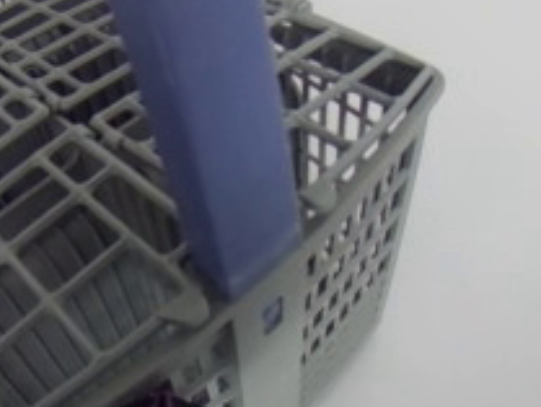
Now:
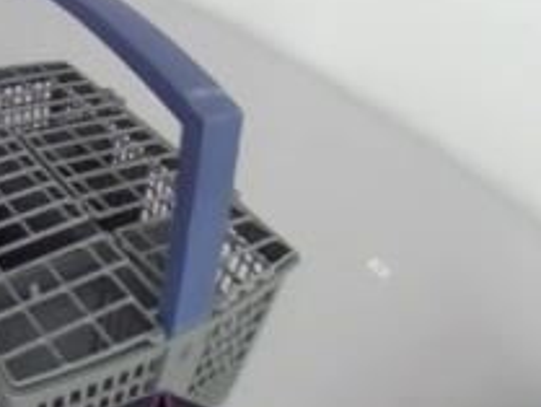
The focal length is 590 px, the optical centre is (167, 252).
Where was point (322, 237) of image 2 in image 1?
[506, 102]
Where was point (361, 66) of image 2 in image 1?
out of view
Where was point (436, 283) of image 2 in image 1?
out of view
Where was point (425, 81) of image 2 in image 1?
out of view
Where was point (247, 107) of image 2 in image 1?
out of view
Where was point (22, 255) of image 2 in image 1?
out of view
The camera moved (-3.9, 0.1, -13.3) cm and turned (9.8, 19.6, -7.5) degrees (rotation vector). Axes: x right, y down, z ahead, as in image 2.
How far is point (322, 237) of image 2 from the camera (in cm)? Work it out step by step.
In image 1: (506, 102)
Lens distortion: too large to triangulate
Depth ≈ 48.3 cm
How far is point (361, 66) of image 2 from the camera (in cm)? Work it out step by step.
In image 1: out of view, so can't triangulate
Depth ≈ 71.1 cm
